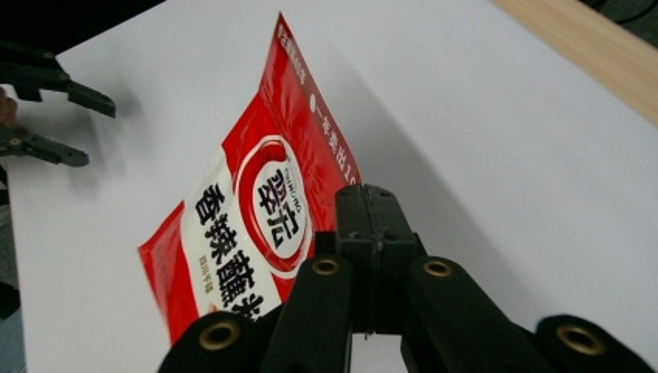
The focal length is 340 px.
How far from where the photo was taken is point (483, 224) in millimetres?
239

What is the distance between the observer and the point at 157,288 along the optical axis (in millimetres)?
262

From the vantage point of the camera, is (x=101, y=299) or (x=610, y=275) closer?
(x=610, y=275)

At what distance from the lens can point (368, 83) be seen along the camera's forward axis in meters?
0.310

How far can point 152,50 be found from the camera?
387mm

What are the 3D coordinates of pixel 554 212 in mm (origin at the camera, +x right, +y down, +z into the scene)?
(159, 18, 235)

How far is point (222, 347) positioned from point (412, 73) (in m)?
0.297

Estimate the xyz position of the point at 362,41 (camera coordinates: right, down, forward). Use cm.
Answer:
(3.3, -14.4, 33.3)

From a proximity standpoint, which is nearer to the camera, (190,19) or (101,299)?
(101,299)

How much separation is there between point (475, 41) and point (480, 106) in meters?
0.074

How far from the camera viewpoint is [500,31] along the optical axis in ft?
1.011

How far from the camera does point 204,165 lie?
30.4 centimetres

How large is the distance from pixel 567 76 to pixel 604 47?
0.075 meters

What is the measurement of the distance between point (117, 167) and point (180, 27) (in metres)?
0.186

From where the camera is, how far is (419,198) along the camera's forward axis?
25.5 centimetres

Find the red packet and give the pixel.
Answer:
[256,202]

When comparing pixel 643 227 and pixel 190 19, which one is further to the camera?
pixel 190 19

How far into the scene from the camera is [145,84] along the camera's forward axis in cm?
36.6
